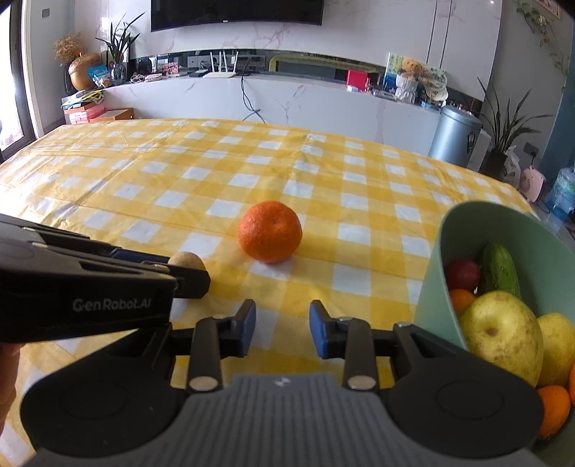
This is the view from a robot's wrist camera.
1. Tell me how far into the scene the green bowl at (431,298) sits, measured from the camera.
approx. 0.110 m
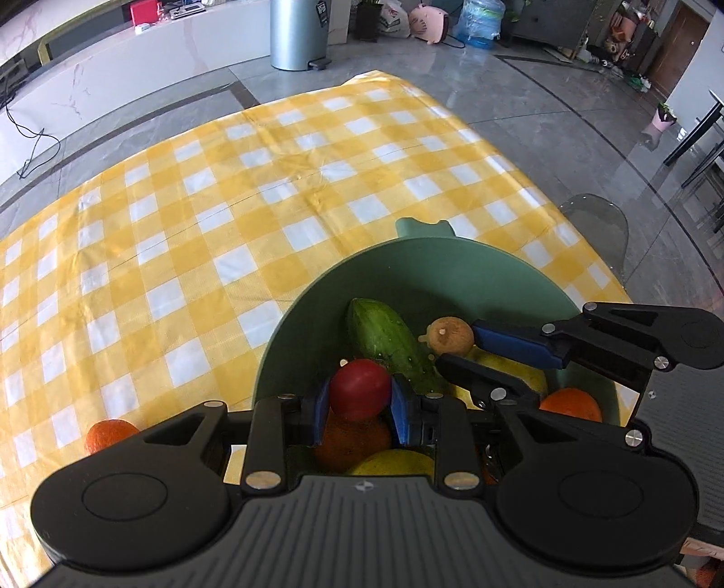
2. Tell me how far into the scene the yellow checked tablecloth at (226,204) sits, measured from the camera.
approx. 0.278 m
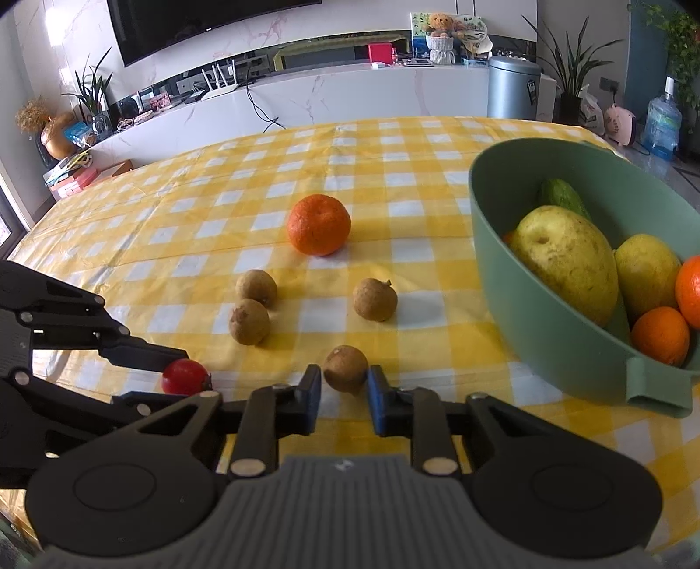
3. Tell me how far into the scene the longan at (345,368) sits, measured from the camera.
approx. 0.163 m
